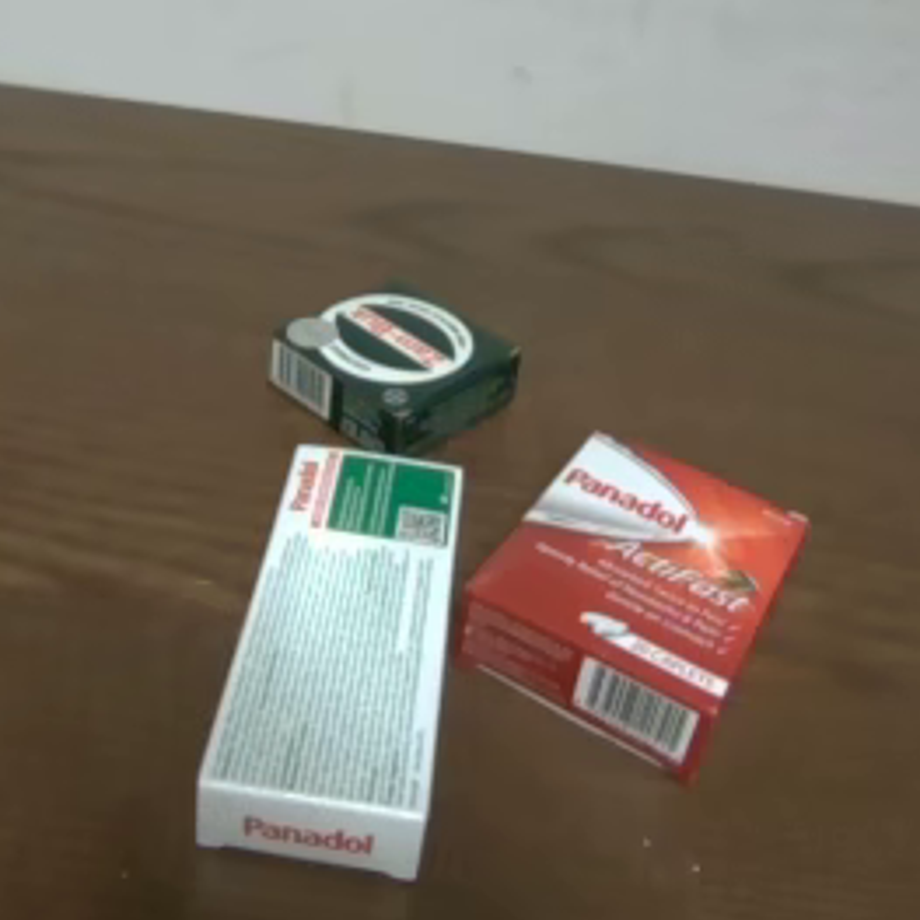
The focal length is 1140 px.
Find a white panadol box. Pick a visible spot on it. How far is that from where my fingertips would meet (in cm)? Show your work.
Where the fingertips would meet: at (418, 738), depth ~ 9.5 cm
White panadol box: at (316, 785), depth ~ 24.6 cm
Ahead = object depth - fingertip depth = 24.6 - 9.5 = 15.1 cm
Right of the fingertips ~ -2.4 cm
Down from the fingertips ~ 6.4 cm
Straight-line distance = sqrt(ahead**2 + right**2 + down**2) = sqrt(15.1**2 + (-2.4)**2 + 6.4**2) = 16.6 cm
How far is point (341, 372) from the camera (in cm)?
37.8
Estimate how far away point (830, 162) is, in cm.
60.2
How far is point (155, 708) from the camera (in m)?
0.286
